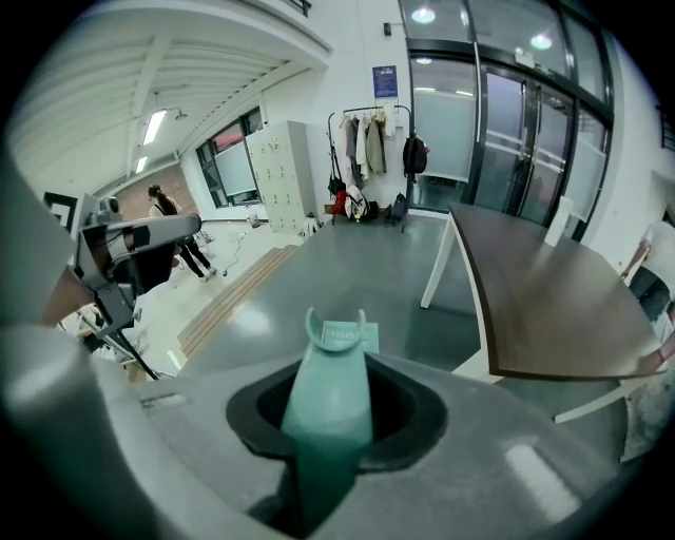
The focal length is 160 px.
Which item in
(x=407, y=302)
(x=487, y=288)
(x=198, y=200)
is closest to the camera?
(x=487, y=288)

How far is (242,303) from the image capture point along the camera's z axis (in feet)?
4.415

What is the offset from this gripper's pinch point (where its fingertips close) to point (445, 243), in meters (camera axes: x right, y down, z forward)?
(0.568, -0.205, 0.642)

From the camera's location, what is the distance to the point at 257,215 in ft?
11.760

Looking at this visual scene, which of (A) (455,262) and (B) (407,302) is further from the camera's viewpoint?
(A) (455,262)

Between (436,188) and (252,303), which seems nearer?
(252,303)

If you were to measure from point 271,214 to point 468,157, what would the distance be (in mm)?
3361

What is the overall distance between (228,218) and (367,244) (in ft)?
14.783

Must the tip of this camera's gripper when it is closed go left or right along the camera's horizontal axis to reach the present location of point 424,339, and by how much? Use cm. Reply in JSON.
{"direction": "right", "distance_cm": 56.0}

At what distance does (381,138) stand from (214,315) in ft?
8.907

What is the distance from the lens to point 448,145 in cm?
164.2

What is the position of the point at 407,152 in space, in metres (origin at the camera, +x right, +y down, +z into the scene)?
(0.792, -1.389, 1.521)

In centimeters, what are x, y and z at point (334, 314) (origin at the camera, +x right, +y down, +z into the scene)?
(-3.3, 31.5, 115.2)

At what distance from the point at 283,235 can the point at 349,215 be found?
1.379 metres

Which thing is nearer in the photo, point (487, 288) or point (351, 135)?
point (487, 288)

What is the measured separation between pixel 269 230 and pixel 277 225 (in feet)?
1.383

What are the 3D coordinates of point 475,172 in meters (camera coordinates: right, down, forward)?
(1.964, -1.442, 1.675)

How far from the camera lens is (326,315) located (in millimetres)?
1151

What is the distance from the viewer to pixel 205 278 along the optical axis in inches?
82.38

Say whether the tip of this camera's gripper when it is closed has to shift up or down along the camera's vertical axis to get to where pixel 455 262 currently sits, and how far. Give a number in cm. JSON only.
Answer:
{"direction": "up", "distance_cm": 15.6}

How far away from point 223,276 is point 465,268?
3.125 metres

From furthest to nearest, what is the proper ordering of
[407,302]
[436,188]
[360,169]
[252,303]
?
1. [436,188]
2. [360,169]
3. [252,303]
4. [407,302]

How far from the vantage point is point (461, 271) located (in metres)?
1.337

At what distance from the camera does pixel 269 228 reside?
3250 millimetres

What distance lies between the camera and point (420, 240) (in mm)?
1796

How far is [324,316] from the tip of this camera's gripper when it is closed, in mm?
1082

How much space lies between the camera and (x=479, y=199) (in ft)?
6.203
